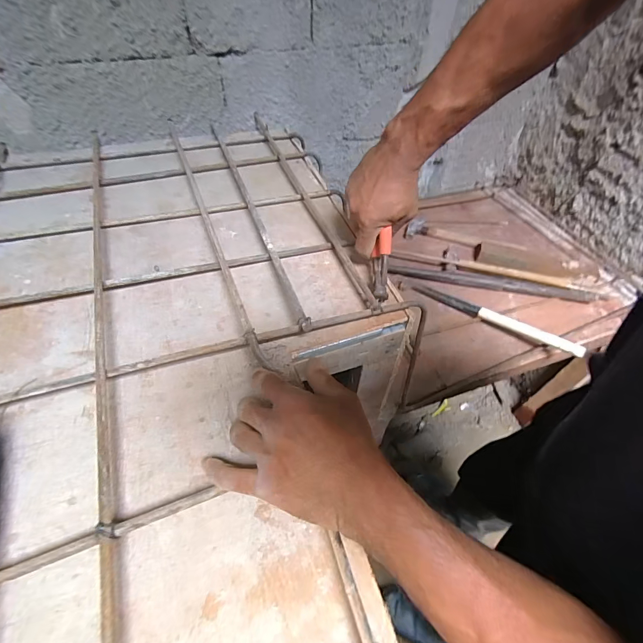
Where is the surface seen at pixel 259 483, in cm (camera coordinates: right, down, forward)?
(-5.0, 13.1, 29.0)

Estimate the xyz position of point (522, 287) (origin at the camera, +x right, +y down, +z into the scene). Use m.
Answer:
(0.489, -0.082, 0.875)

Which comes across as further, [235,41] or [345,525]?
[235,41]

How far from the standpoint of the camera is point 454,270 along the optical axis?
35.14 inches

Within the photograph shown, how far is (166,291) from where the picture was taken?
0.482 m

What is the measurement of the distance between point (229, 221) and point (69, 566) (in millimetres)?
472

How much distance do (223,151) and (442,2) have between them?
0.563m

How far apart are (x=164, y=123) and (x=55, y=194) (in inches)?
10.86

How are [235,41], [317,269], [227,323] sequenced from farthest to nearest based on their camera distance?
[235,41] → [317,269] → [227,323]

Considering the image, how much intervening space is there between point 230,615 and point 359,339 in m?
0.301

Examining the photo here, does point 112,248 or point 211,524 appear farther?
point 112,248

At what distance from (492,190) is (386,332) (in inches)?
37.53

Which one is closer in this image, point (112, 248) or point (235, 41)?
point (112, 248)

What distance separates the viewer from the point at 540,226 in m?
1.068

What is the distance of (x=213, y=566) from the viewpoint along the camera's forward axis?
293mm

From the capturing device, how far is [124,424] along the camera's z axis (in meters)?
0.365

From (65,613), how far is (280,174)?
66.4cm

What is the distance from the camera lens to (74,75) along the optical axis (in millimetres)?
656

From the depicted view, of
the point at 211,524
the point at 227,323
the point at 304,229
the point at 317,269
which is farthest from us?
the point at 304,229

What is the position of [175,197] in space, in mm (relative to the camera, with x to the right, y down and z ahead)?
(-253, -216, 626)

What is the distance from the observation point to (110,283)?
0.463 metres

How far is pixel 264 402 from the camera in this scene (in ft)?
1.040

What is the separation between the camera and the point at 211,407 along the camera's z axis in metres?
0.382
